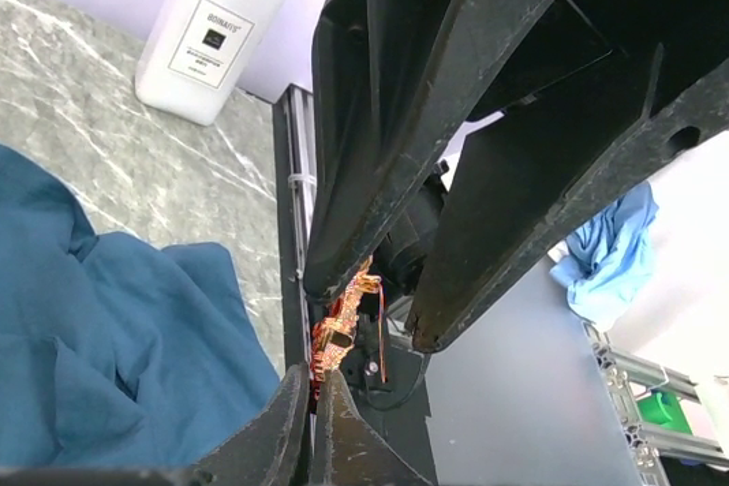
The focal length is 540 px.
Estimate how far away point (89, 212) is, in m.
0.397
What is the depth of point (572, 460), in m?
0.617
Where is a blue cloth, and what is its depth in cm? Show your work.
Position in the image: (608, 266)
Endpoints: (569, 303), (657, 206)
Apparent size = sqrt((657 - 569)^2 + (303 - 206)^2) = 131 px
True size: about 19.2 cm
Distance = focal length * true size / apparent size = 540 * 19.2 / 131 = 79.1 cm
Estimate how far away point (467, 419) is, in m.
0.540
